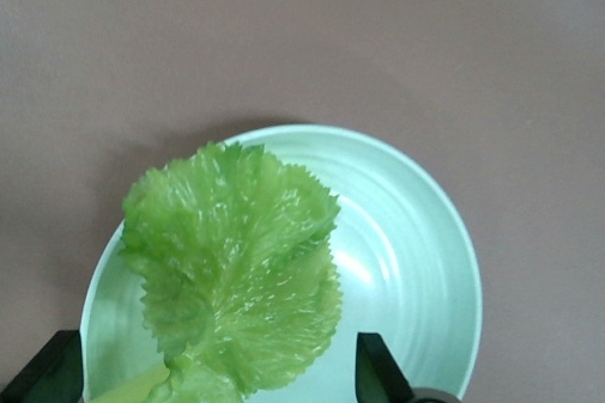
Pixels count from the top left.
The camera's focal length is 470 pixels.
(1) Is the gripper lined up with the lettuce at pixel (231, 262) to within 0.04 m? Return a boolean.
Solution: true
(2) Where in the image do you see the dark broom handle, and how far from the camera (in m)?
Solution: no dark broom handle visible
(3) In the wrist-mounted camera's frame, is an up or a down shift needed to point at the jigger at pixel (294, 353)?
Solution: no jigger in this image
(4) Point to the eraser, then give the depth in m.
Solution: eraser not visible
